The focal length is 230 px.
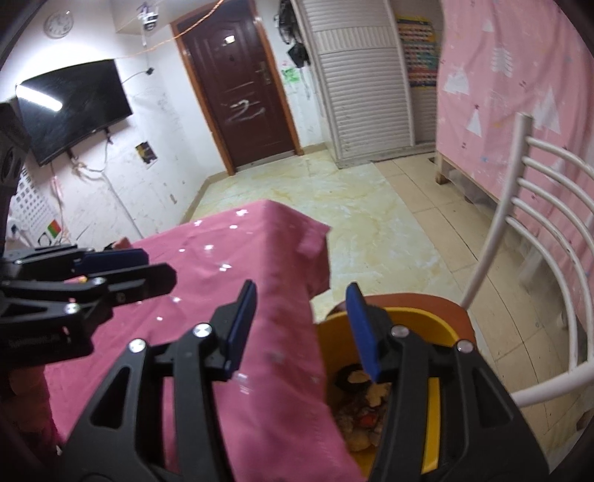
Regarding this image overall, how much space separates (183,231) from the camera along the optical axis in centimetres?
31.8

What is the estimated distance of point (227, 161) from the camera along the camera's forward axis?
244.8 cm

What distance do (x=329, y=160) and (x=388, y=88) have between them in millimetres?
925

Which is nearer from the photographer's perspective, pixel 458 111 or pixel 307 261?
pixel 307 261

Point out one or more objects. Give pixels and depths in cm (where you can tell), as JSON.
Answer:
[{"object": "brown door", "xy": [241, 96], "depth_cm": 205.1}, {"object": "brown chair seat", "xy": [438, 302], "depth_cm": 45.2}, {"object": "tiled floor", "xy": [353, 208], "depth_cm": 150.8}, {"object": "TV", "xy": [71, 108]}, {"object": "yellow bin", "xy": [433, 415]}, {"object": "white-backed chair", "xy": [535, 237]}]

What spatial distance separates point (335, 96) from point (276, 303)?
1804mm

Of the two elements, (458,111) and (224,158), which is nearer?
(458,111)

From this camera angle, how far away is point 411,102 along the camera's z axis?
1562mm

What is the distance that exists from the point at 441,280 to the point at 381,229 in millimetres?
485

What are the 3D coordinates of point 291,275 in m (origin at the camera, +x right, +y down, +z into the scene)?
(-0.011, 0.045, 0.245)

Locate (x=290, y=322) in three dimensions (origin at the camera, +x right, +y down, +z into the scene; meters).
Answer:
(-0.009, 0.077, 0.188)

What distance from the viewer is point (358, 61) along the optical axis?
1.36 meters

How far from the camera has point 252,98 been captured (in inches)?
81.57

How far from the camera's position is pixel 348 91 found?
152.7 centimetres

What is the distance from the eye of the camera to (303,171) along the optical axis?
6.977 feet

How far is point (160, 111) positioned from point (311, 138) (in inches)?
65.17

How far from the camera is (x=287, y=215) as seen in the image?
319 millimetres

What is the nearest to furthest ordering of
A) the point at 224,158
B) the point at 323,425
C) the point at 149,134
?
the point at 323,425
the point at 149,134
the point at 224,158
